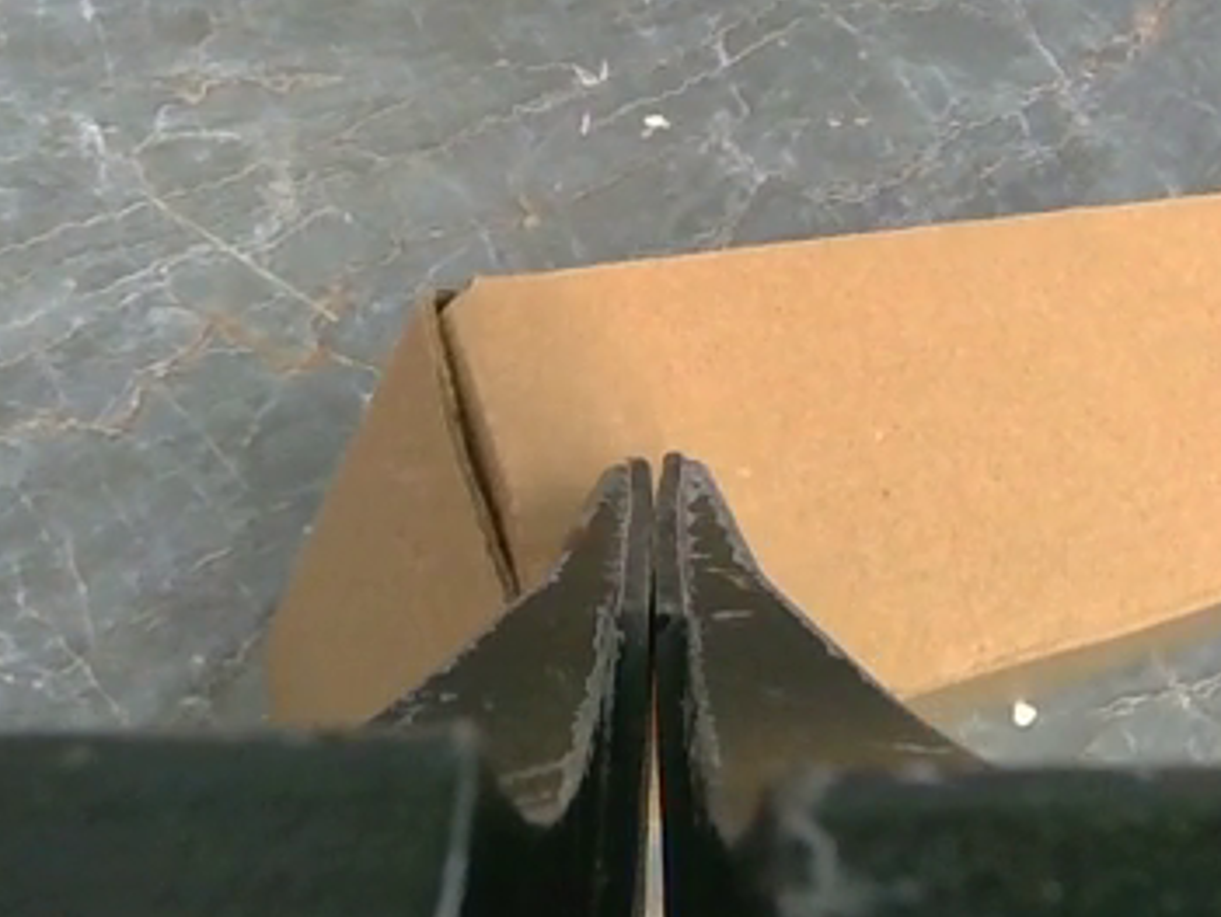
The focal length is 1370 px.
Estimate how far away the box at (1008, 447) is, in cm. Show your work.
True size ~ 6.5 cm
Endpoints: (982, 224), (1036, 688)
Apparent size = sqrt((1036 - 982)**2 + (688 - 224)**2) = 467 px
Distance = focal length * true size / apparent size = 1370 * 6.5 / 467 = 19.1 cm
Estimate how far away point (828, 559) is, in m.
0.157
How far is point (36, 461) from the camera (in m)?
0.311
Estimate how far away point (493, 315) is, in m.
0.161
